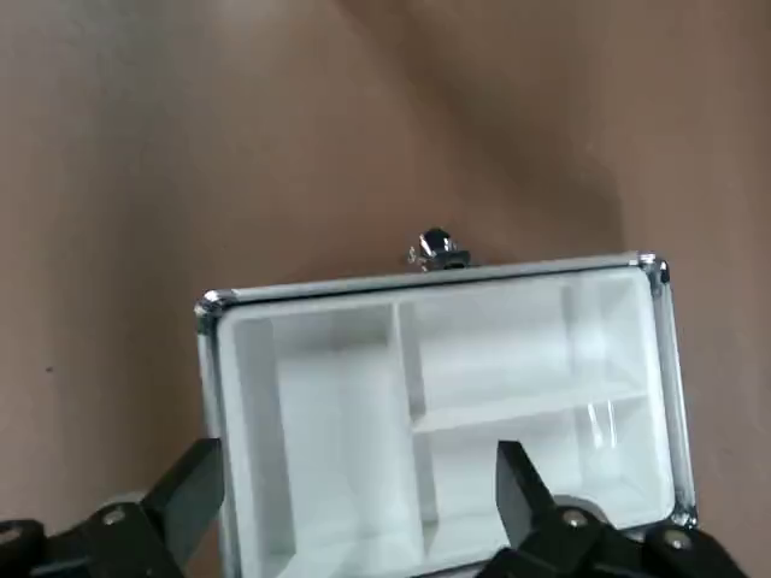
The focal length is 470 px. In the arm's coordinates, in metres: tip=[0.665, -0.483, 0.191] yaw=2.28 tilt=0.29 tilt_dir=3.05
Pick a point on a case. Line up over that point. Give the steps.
Case: at (363, 397)
Going straight down, the gripper lands at: (336, 399)
Offset right in the picture ≈ 0.015 m
Offset up in the picture ≈ 0.000 m
Picture right, in the arm's axes = (cos(yaw), sin(yaw)) = (cos(2.28), sin(2.28)) = (-0.651, 0.759)
Picture up, in the arm's axes = (-sin(yaw), cos(yaw)) = (-0.759, -0.651)
Move = offset right × picture right + offset up × picture up = 0.015 × (-0.651, 0.759) + 0.000 × (-0.759, -0.651) = (-0.010, 0.011) m
Target = tip + move = (0.665, -0.483) + (-0.010, 0.011) = (0.655, -0.472) m
Distance to move = √((-0.010)² + 0.011²) = 0.015 m
Lined up before moving (within 0.02 m)? 0.015 < 0.02, so yes
